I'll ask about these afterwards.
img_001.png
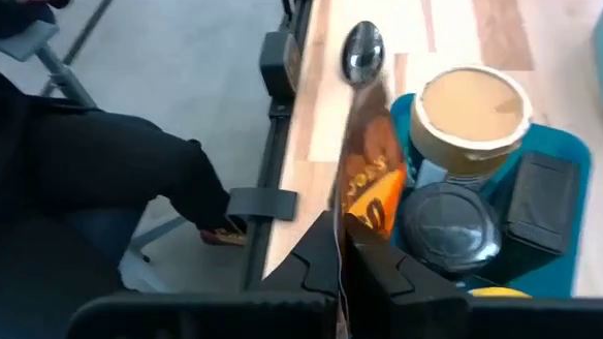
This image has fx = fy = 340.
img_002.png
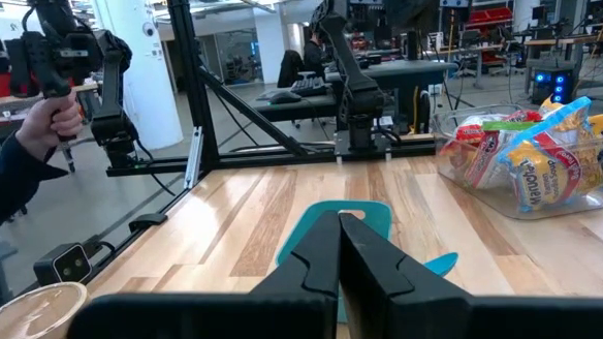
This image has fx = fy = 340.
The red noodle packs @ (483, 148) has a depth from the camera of 19.4in.
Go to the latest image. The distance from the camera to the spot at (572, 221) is 16.8in.
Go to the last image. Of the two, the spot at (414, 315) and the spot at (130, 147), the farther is the spot at (130, 147).
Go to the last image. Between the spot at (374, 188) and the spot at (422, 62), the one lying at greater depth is the spot at (422, 62).
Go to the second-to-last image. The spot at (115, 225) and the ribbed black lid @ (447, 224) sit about 27.5in from each other.
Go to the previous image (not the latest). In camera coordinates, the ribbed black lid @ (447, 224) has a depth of 5.9in.
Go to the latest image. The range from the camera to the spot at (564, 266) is 13.9in.
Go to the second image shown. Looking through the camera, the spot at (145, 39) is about 137.2in away.
